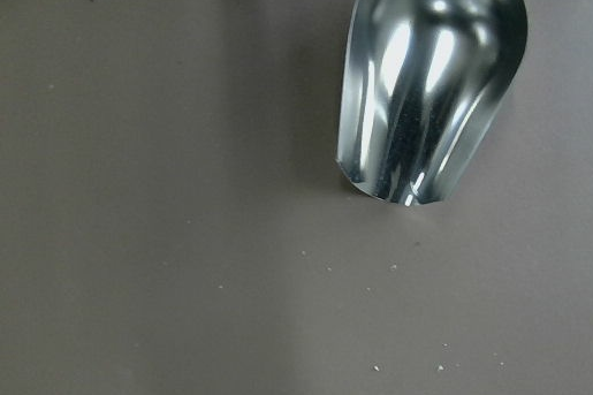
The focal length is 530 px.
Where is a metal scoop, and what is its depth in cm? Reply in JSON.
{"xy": [439, 23], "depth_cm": 30.5}
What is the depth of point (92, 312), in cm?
32.1
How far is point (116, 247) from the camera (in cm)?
32.2
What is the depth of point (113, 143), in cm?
32.3
